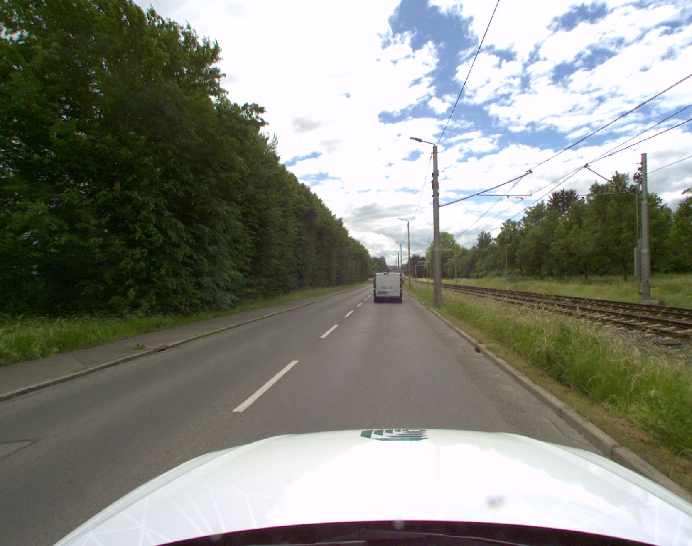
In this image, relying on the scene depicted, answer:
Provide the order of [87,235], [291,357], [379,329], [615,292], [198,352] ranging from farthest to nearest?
[615,292] → [87,235] → [379,329] → [198,352] → [291,357]

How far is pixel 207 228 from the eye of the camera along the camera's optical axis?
59.9ft

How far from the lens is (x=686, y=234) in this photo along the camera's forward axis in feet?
110

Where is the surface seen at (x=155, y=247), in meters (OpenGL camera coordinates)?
(-7.28, 0.95, -16.48)

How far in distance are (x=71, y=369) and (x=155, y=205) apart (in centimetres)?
961

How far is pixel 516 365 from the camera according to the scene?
6235 millimetres

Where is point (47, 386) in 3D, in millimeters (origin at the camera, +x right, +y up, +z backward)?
(-4704, -1796, -6970)

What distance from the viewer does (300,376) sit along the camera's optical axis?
660 centimetres

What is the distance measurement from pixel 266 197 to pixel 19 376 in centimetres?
2160

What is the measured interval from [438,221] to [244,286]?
42.2 feet

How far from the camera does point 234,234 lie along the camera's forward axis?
22.3 meters

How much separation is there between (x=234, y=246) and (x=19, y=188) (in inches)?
431

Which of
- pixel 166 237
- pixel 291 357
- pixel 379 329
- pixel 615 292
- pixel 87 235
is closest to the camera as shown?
pixel 291 357

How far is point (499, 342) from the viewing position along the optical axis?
8767mm

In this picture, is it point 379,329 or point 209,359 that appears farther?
point 379,329

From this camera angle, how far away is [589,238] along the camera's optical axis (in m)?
37.0

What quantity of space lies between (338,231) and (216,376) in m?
56.2

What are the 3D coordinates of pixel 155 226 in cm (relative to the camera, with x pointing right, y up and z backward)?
(-744, 181, -1688)

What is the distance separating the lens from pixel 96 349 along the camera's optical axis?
405 inches

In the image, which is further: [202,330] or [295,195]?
[295,195]

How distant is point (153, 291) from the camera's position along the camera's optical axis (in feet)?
51.5

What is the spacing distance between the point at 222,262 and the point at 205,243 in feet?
5.01

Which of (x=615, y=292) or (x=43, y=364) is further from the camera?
(x=615, y=292)
